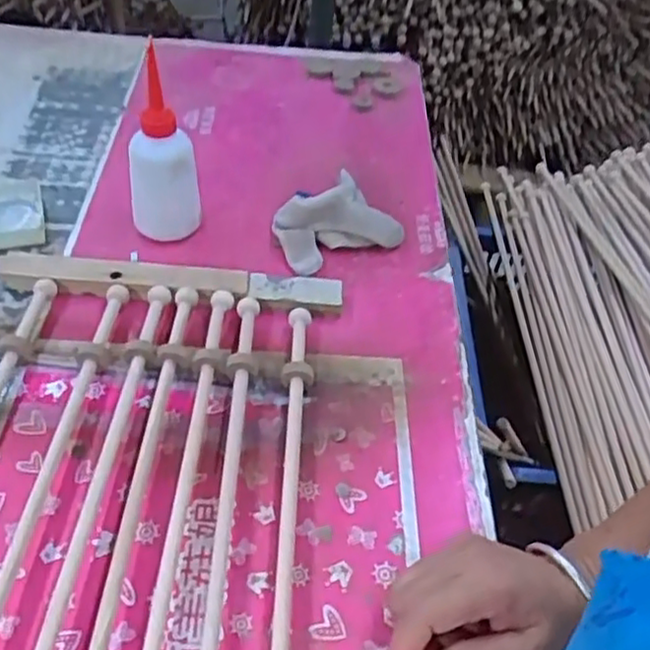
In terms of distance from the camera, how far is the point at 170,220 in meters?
0.634

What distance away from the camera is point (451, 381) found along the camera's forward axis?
0.564 metres

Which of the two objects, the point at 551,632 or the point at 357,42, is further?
the point at 357,42

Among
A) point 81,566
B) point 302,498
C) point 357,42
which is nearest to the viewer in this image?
point 81,566

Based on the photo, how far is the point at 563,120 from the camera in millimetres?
1574

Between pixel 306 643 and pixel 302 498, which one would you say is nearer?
pixel 306 643

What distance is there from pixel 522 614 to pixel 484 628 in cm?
2.4

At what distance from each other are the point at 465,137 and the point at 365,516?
50.60 inches

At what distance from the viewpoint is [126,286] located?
22.87 inches

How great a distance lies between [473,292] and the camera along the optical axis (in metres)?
1.082

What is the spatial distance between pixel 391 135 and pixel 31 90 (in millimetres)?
427

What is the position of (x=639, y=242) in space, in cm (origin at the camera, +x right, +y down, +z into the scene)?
(45.7, -11.9, 100.6)

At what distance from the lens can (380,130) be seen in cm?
80.7

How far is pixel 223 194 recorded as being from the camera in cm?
67.6

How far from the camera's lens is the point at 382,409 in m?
0.540

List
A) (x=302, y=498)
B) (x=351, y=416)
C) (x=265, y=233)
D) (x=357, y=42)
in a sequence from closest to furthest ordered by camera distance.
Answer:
(x=302, y=498)
(x=351, y=416)
(x=265, y=233)
(x=357, y=42)

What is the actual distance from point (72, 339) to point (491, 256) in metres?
0.726

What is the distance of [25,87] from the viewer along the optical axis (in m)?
0.812

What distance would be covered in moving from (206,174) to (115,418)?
284 millimetres

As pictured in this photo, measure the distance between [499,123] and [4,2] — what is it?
1.045 meters

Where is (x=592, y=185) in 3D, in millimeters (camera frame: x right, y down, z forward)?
(418, -218, 1083)

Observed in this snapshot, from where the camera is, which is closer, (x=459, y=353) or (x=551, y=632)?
(x=551, y=632)

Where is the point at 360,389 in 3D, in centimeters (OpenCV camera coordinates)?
(2.9, 5.1, 55.1)
